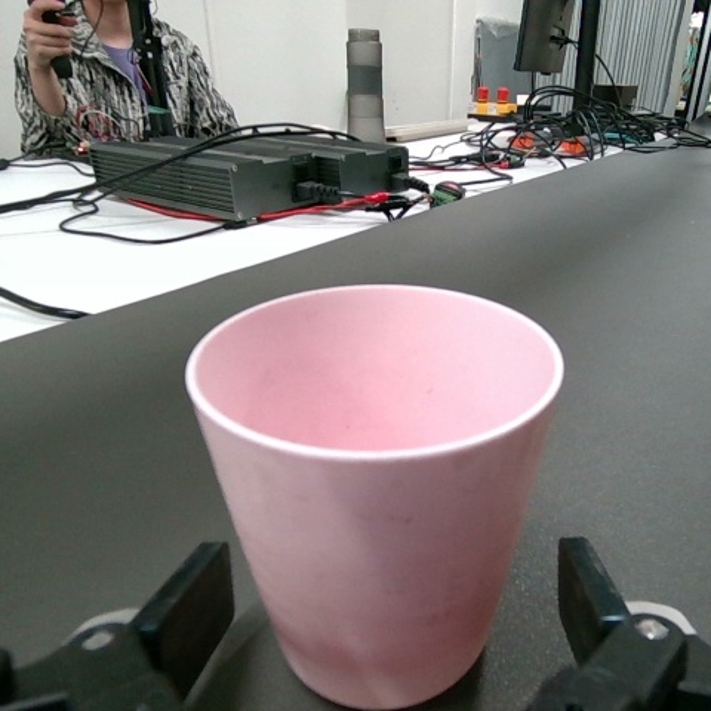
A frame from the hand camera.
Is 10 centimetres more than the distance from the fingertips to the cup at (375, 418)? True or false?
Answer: true
